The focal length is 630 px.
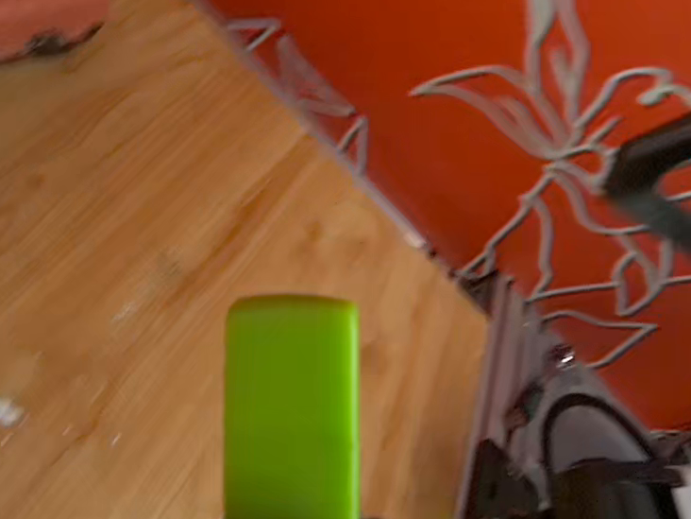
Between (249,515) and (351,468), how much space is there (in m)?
0.01

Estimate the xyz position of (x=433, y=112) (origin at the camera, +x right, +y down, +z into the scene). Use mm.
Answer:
(90, -146, 661)

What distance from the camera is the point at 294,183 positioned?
0.56 meters

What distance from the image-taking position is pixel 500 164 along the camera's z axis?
0.67 m

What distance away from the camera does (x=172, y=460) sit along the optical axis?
0.37 m

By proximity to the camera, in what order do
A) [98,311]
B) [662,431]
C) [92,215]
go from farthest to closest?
[662,431], [92,215], [98,311]

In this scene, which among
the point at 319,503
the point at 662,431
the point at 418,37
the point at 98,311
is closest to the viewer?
the point at 319,503

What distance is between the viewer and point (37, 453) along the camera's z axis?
0.32 metres

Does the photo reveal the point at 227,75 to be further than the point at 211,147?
Yes

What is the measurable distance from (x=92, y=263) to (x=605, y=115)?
48.1cm

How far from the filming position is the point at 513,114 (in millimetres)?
639

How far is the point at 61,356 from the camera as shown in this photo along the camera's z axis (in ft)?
1.15

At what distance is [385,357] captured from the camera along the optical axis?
0.54 m

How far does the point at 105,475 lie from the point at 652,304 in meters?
0.59

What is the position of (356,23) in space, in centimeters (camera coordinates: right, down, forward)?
(0.9, -22.7, 63.3)

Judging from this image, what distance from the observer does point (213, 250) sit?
1.511 feet

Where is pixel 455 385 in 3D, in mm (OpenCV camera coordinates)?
(96, 102, 592)

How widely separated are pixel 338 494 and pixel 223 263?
0.39 metres

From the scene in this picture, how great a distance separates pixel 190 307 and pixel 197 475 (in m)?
0.10

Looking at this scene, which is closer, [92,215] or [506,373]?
[92,215]

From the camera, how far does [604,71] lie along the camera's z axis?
59.3 centimetres

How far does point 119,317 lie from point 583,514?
12.71 inches

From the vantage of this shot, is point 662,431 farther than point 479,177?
Yes
